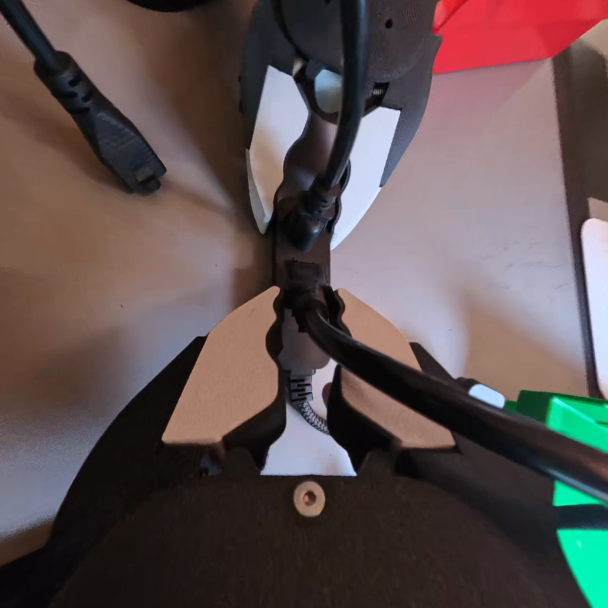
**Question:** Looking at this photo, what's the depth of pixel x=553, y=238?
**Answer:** 0.312 meters or so.

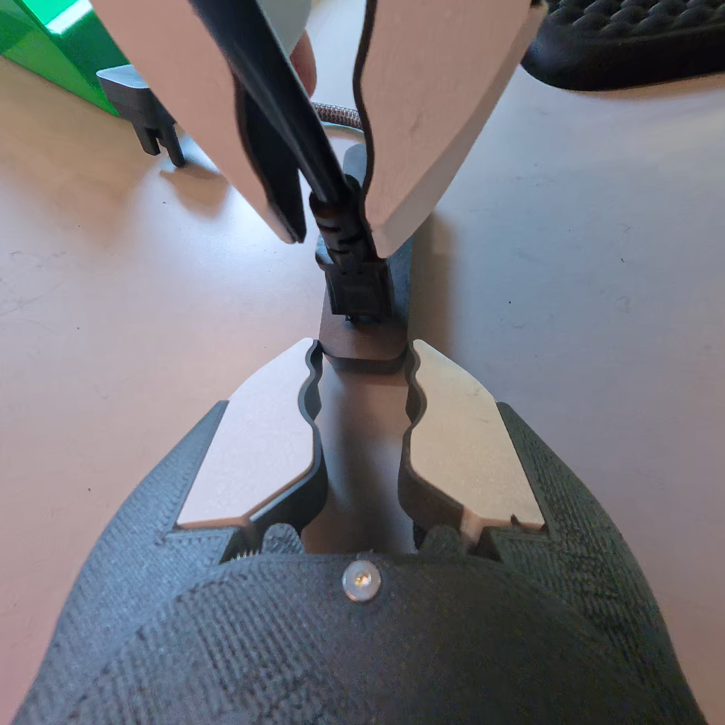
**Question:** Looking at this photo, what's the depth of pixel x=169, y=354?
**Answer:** 0.164 meters or so.

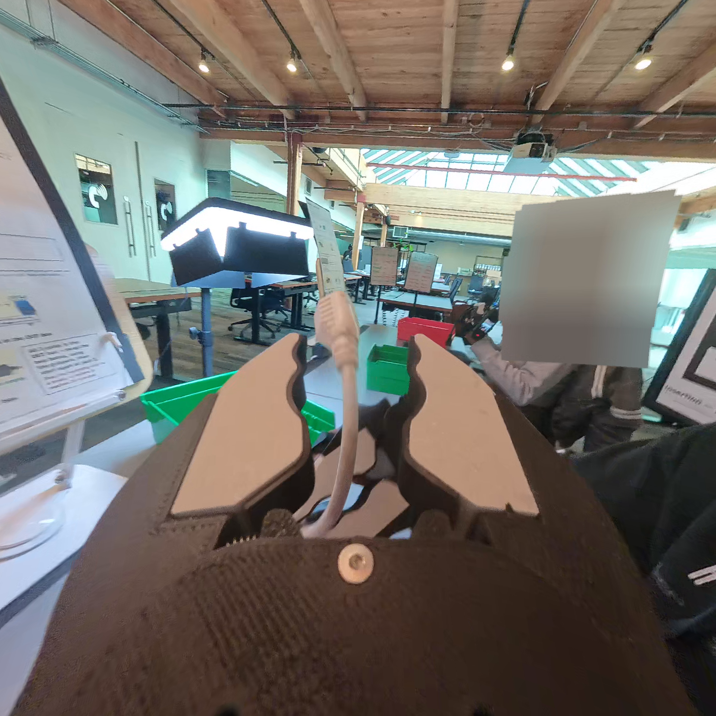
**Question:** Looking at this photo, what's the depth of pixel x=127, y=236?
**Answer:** 4.575 meters or so.

